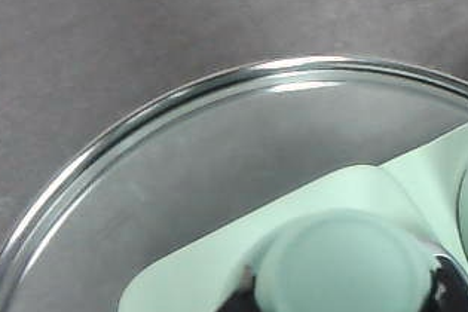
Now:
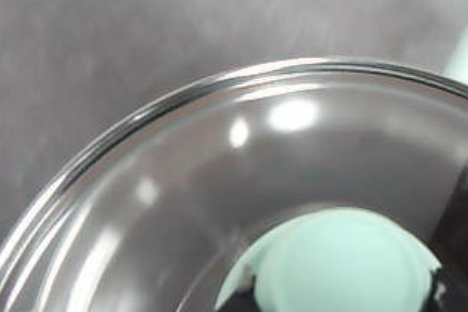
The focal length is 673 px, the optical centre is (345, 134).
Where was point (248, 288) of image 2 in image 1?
on the gripper
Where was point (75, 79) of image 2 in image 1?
[398, 24]
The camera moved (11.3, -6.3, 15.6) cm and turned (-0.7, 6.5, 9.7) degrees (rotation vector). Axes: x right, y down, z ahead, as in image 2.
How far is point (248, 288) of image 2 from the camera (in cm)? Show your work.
In image 1: it moves with the camera, so can't triangulate
Estimated depth ≈ 11.4 cm
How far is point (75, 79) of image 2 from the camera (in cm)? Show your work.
In image 1: (398, 24)
Lens distortion: small
Corrected for the turn = (398, 24) rotated by (0.7, -6.5, -9.7) degrees = (302, 15)
Shift in x = 302 − 75 = 227 px
Pixels from centre = 302 − 345 = -43 px
Depth = (focal length × move right − pixels from centre × move ahead) / shift = (673 × 11.3 − (-43) × 15.6) / 227 = (7604.9 − (-670.8)) / 227 = 8275.7 / 227 = 36.5 cm
